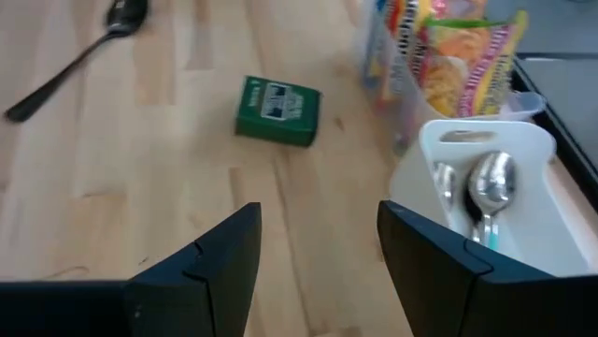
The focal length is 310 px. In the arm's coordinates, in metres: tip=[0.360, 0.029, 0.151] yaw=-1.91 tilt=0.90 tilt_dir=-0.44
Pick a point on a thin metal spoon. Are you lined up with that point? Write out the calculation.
Thin metal spoon: pixel (492, 177)
Where the gripper would land if lowered straight down: (286, 291)
Error right in the picture ~ 0.194 m
Error up in the picture ~ 0.100 m
Picture right, in the arm's axes = (cos(yaw), sin(yaw)) = (cos(-1.91), sin(-1.91)) = (-0.333, -0.943)
Picture up, in the arm's axes = (-sin(yaw), cos(yaw)) = (0.943, -0.333)
Move = error right * picture right + error up * picture up = 0.194 * (-0.333, -0.943) + 0.100 * (0.943, -0.333) = (0.030, -0.216) m
Target = tip + move = (0.360, 0.029) + (0.030, -0.216) = (0.390, -0.187) m
Length of the move = sqrt(0.030**2 + (-0.216)**2) = 0.218 m
Lined up (within 0.02 m)? 0.218 >= 0.02, so no
